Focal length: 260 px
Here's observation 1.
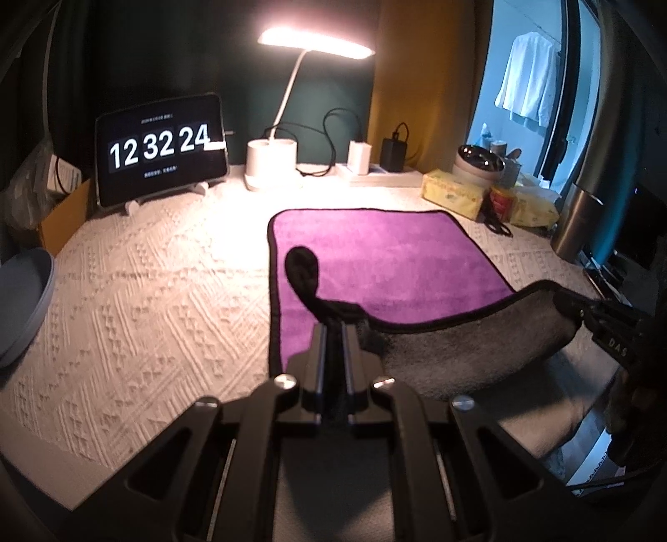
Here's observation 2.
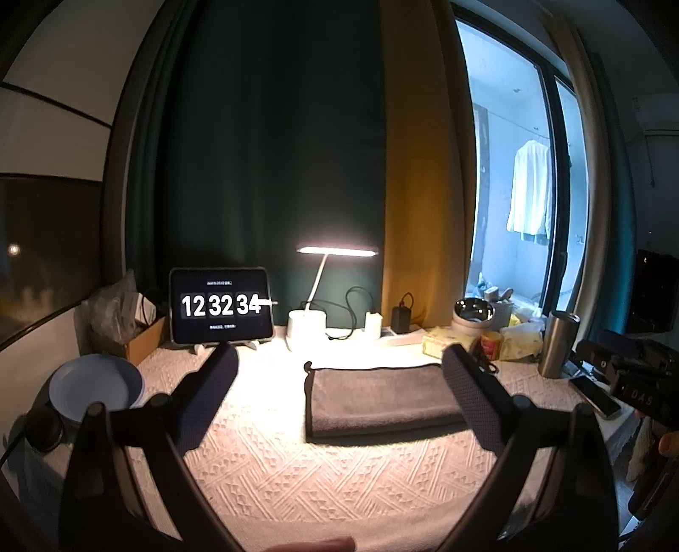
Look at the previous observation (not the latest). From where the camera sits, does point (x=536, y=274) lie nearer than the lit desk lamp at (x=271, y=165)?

yes

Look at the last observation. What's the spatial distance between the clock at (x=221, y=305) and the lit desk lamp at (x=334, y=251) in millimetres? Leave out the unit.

304

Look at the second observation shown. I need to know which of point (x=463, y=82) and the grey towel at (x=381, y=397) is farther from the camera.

point (x=463, y=82)

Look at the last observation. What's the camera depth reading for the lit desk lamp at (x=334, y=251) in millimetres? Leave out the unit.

487

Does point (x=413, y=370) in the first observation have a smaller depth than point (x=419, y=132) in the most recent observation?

yes

